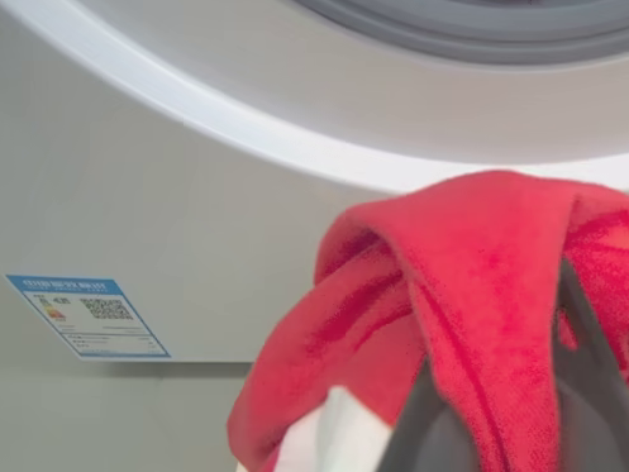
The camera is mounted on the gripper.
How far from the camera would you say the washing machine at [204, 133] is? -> 28.8 centimetres
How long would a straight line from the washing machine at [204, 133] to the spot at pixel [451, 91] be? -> 10.7 centimetres
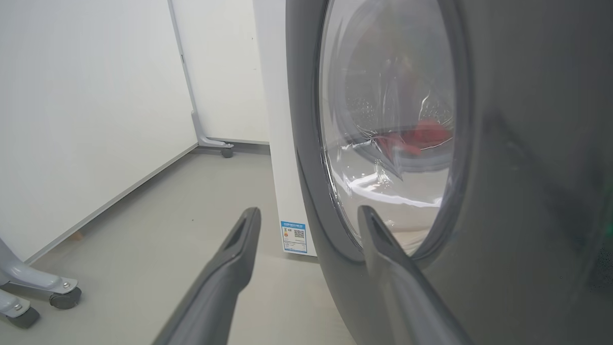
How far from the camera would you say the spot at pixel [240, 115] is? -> 106.0 centimetres
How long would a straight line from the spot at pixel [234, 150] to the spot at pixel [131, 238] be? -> 57.1 centimetres
